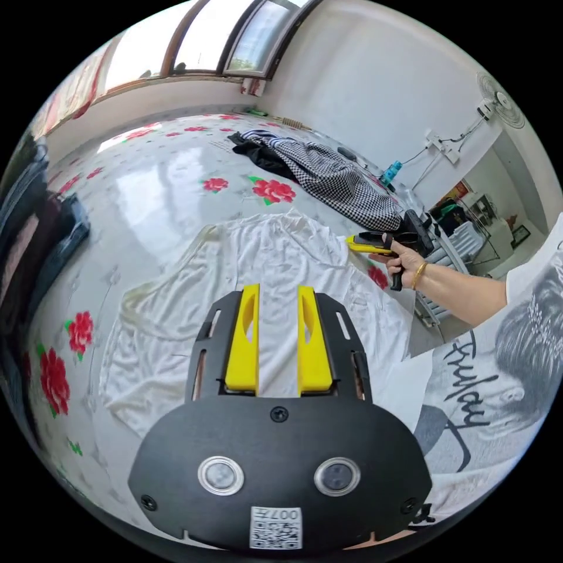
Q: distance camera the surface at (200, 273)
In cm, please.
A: It's roughly 26.8 centimeters from the lens.
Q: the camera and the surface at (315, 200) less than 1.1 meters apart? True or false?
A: True
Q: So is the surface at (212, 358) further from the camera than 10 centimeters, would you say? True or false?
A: False
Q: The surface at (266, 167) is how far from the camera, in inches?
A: The surface at (266, 167) sits about 20.0 inches away.
